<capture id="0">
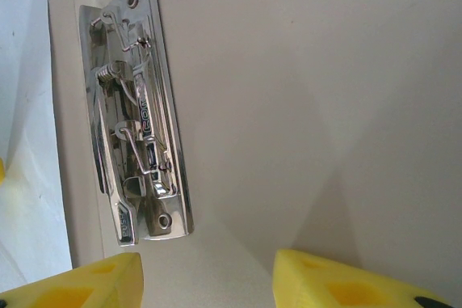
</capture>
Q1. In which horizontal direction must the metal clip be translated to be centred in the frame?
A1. Right.

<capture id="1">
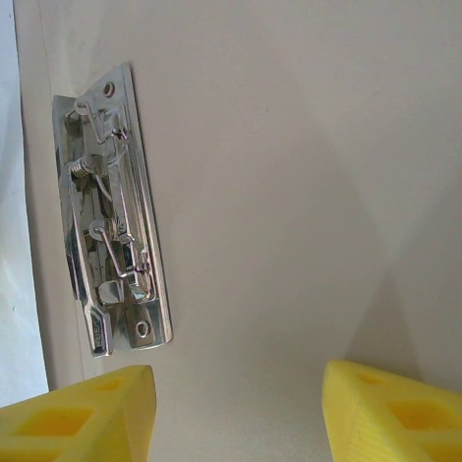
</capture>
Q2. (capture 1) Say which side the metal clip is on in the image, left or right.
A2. Left.

